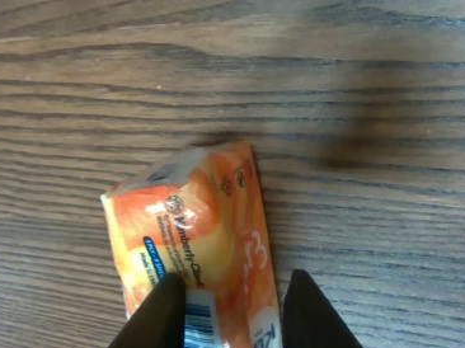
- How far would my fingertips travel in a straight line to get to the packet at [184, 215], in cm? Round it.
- 2 cm
